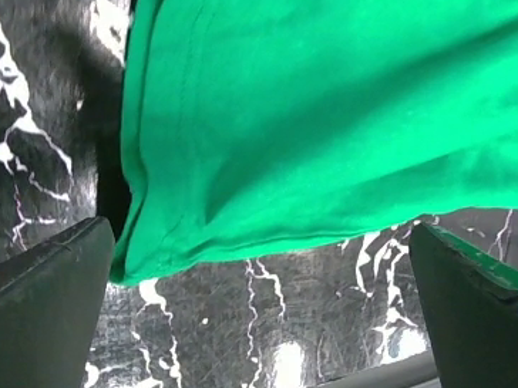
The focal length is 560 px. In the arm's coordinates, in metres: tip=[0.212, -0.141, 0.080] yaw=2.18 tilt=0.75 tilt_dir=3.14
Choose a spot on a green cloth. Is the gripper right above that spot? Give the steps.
Green cloth: at (403, 19)
Spot straight below the gripper: (176, 169)
Offset right in the picture ~ 0.102 m
Offset up in the picture ~ 0.055 m
Picture right, in the arm's axes = (cos(yaw), sin(yaw)) = (cos(2.18), sin(2.18)) = (-0.572, 0.820)
Picture up, in the arm's axes = (-sin(yaw), cos(yaw)) = (-0.820, -0.572)
Move = offset right * picture right + offset up * picture up = 0.102 * (-0.572, 0.820) + 0.055 * (-0.820, -0.572) = (-0.103, 0.052) m
New position = tip + move = (0.212, -0.141) + (-0.103, 0.052) = (0.109, -0.089) m
Distance to move = sqrt((-0.103)**2 + 0.052**2) = 0.115 m
Lined up (within 0.02 m)? 0.115 >= 0.02, so no
